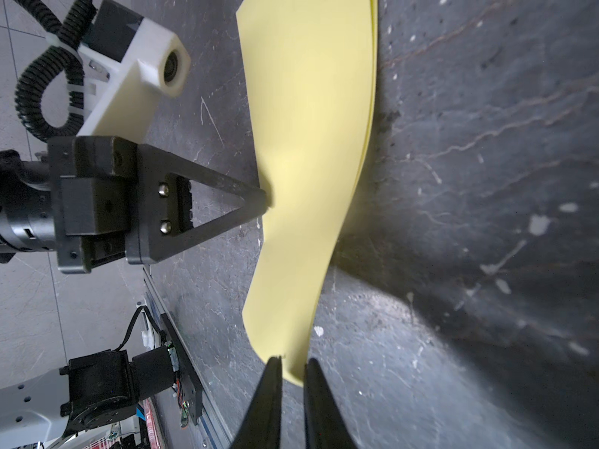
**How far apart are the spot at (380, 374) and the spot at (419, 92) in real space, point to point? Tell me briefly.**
Going straight from the spot at (380, 374) to the spot at (419, 92) covers 11.8 cm.

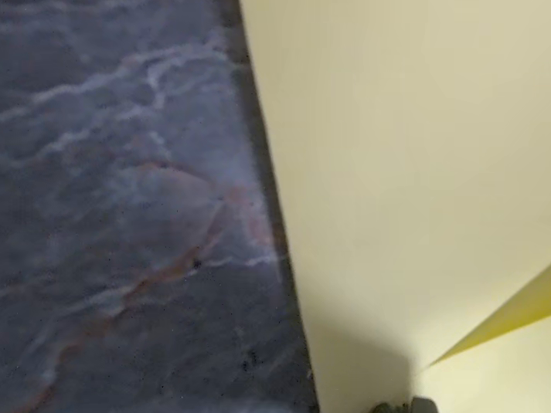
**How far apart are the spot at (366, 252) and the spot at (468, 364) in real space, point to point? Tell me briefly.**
Going straight from the spot at (366, 252) to the spot at (468, 364) covers 3.6 cm.

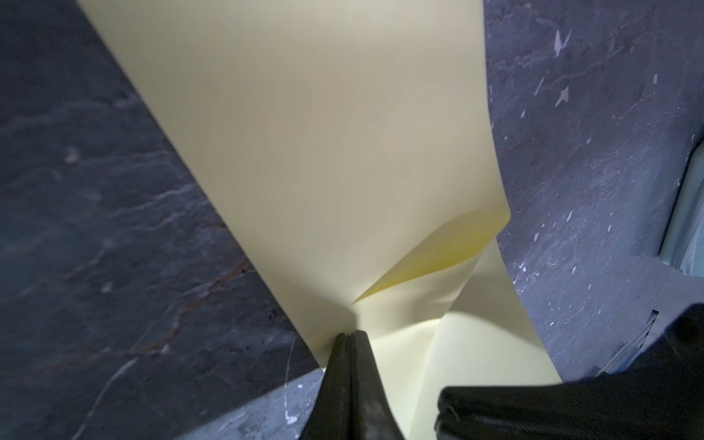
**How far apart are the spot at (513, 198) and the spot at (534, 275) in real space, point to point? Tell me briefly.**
Going straight from the spot at (513, 198) to the spot at (534, 275) covers 7.1 cm.

